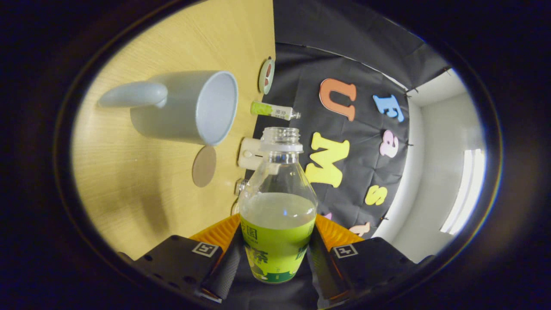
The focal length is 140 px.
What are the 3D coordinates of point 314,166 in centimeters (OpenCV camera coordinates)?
(21.6, 6.4, 84.5)

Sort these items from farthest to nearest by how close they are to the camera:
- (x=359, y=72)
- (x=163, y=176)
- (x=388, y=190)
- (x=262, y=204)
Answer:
(x=388, y=190) > (x=359, y=72) > (x=163, y=176) > (x=262, y=204)

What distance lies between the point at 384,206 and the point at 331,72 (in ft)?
4.530

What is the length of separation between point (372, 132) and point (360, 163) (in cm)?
28.2

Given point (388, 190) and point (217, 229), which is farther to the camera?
point (388, 190)

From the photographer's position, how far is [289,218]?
0.083 m

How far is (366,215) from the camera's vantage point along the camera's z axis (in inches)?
37.01

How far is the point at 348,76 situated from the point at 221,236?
3.683 feet

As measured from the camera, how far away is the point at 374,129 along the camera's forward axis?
83.7 centimetres

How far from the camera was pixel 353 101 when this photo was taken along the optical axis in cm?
78.2

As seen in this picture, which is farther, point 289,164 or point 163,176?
point 163,176

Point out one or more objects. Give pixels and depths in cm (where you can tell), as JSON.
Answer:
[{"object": "round dish", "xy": [267, 76]}, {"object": "clear bottle", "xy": [277, 202]}, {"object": "grey mug", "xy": [189, 105]}, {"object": "wooden table", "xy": [142, 193]}, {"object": "round brown coaster", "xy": [204, 166]}, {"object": "green label", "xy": [273, 111], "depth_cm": 53.1}]

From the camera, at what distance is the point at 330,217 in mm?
907

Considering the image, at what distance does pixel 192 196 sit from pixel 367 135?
3.478ft

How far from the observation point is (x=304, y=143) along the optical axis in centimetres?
81.4

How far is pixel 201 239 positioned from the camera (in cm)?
7.3

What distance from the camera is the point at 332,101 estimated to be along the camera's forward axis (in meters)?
0.774

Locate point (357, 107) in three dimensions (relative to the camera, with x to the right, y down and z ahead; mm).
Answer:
(545, -404, 793)
